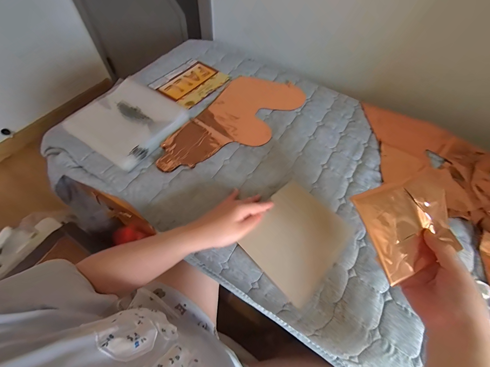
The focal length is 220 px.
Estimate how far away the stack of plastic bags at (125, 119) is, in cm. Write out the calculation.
Opposite edges: (61, 125), (189, 116)
Actual size ≈ 31.5 cm
Size in the image = sqrt((189 - 61)^2 + (125 - 116)^2) = 128 px
Depth = focal length * actual size / size in the image = 220 * 31.5 / 128 = 54.1 cm
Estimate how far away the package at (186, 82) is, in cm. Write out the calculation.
Opposite edges: (149, 85), (229, 77)
Actual size ≈ 23.7 cm
Size in the image = sqrt((229 - 149)^2 + (85 - 77)^2) = 80 px
Depth = focal length * actual size / size in the image = 220 * 23.7 / 80 = 65.2 cm
